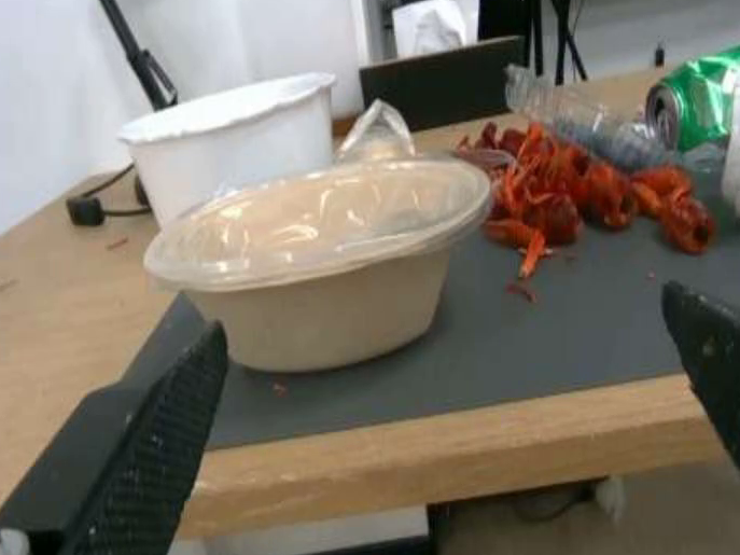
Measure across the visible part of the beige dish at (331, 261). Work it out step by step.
True span ≈ 13.5 cm
Edges: (298, 175), (369, 358)
Span in the image = √((369 − 298)² + (358 − 175)²) = 196 px
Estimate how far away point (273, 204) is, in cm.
38.1
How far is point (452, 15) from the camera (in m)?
0.762
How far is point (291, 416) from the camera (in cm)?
28.9
